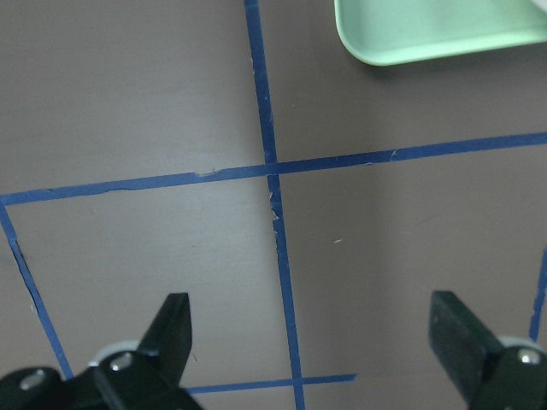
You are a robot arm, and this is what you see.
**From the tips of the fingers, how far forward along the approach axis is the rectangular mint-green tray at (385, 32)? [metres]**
0.161 metres.

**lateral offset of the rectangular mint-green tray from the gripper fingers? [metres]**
Right: 0.060 metres.

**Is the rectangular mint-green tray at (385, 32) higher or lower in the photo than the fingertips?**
Higher.

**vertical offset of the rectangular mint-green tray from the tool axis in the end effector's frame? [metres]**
Up: 0.133 metres.

